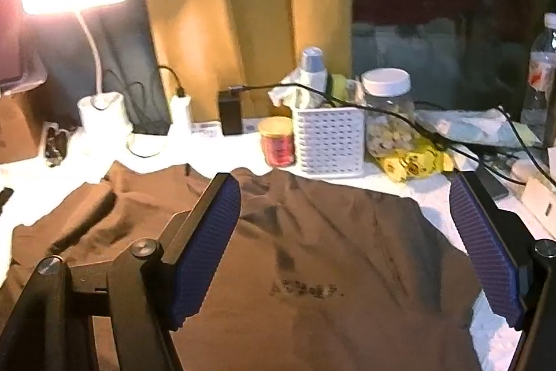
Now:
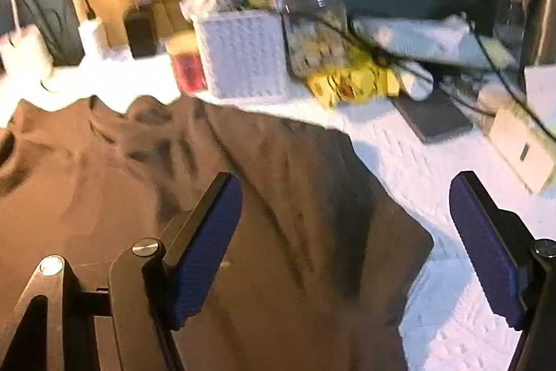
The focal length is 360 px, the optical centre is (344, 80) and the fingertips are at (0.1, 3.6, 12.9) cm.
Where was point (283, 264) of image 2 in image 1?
[385, 294]
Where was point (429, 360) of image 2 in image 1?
[491, 353]
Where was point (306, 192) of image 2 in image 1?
[396, 244]
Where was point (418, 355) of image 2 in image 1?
[484, 349]
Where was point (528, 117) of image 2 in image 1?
[551, 184]
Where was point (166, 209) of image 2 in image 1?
[282, 259]
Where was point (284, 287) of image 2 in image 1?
[387, 309]
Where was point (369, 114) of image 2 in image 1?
[430, 186]
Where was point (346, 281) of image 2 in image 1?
[431, 302]
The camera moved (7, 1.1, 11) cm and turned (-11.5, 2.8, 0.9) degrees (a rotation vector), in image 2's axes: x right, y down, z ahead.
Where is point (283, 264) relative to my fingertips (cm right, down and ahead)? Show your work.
Match in image 1: (385, 294)
Lens distortion: too large to triangulate
Estimated depth ≈ 23.1 cm
Right of the camera ≈ -4.3 cm
Down from the camera ≈ 13.2 cm
Offset = (right, down, depth) - fingertips = (-4.3, 13.2, 23.1) - (0.1, 3.6, 12.9) = (-4.4, 9.6, 10.2) cm
Between the fingers? no
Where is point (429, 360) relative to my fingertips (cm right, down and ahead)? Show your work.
Match in image 1: (491, 353)
Lens distortion: too large to triangulate
Estimated depth ≈ 17.7 cm
Right of the camera ≈ 5.6 cm
Down from the camera ≈ 18.3 cm
Offset = (right, down, depth) - fingertips = (5.6, 18.3, 17.7) - (0.1, 3.6, 12.9) = (5.5, 14.7, 4.8) cm
Between the fingers? no
